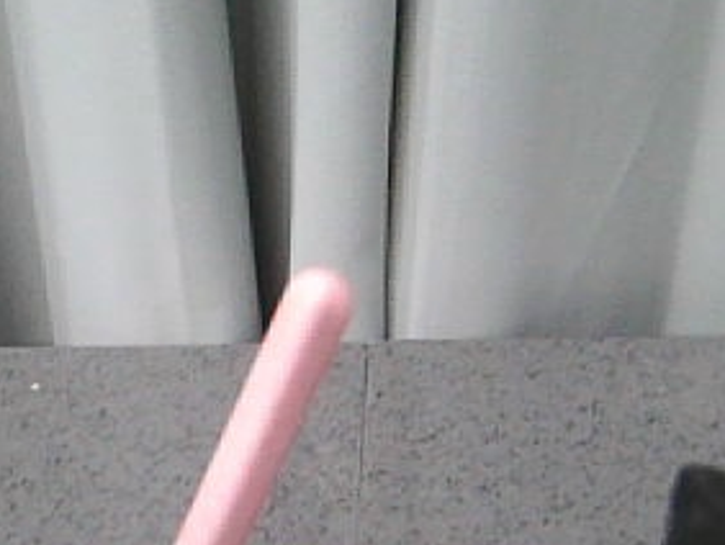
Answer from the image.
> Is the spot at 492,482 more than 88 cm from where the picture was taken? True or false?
false
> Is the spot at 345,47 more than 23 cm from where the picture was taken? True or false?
true
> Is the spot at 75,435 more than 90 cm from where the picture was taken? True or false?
false
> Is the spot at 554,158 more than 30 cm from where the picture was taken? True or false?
true
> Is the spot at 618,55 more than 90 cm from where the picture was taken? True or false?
false
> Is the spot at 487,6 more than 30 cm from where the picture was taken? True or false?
true
